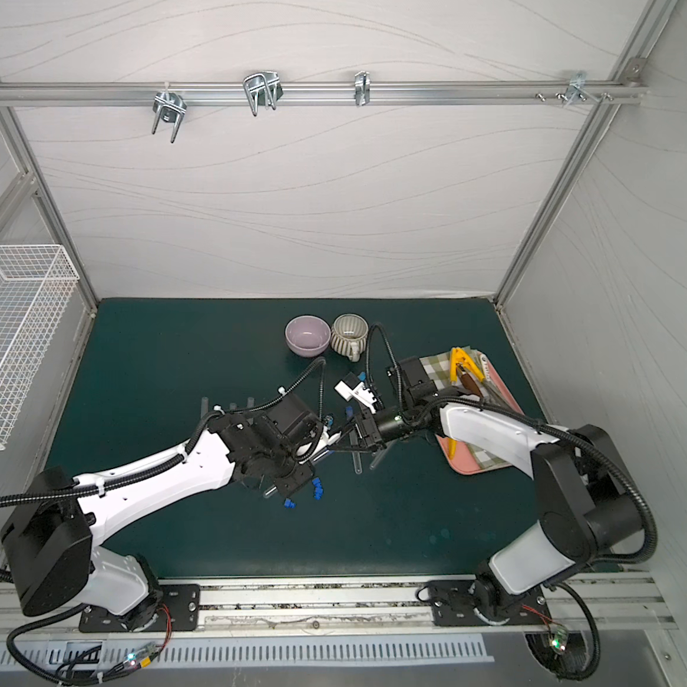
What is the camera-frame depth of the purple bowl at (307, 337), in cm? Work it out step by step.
Opposite edges: (284, 337), (330, 337)
Actual size ~ 11.7 cm
Size in pixels = 330 - 284 = 46 px
Focal length ~ 430 px
Distance from the camera = focal length * actual size / size in pixels = 430 * 11.7 / 46 = 109.4 cm
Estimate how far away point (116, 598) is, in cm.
59.1
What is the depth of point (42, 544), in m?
0.442
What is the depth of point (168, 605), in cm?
74.3
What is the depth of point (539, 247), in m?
1.113
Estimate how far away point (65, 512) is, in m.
0.482
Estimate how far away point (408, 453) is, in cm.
93.2
